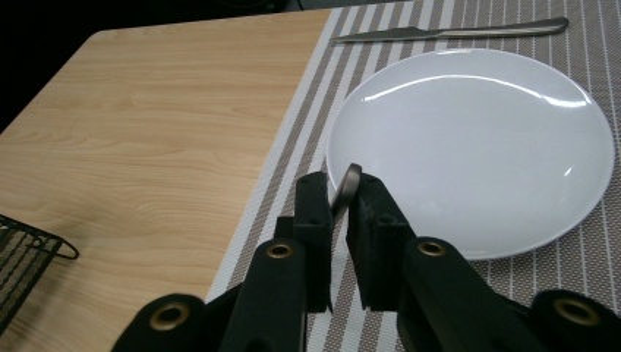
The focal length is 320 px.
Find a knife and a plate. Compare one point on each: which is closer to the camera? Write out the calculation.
Knife: at (551, 25), depth ~ 29.5 cm
Plate: at (475, 128), depth ~ 26.5 cm
Comparison: 26.5 < 29.5
Closer to the camera: plate
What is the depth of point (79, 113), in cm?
46.8
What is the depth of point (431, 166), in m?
0.259
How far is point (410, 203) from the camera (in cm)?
24.7
